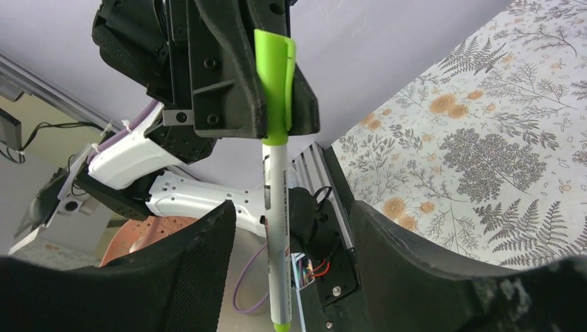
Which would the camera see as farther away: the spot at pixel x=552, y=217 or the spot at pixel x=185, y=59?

the spot at pixel x=552, y=217

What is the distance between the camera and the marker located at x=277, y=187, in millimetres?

118 millimeters

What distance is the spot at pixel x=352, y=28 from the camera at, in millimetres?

607 millimeters

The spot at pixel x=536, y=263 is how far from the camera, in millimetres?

323 millimeters

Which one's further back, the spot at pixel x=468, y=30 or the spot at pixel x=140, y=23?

the spot at pixel x=468, y=30

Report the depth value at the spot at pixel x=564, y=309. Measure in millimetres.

35 millimeters

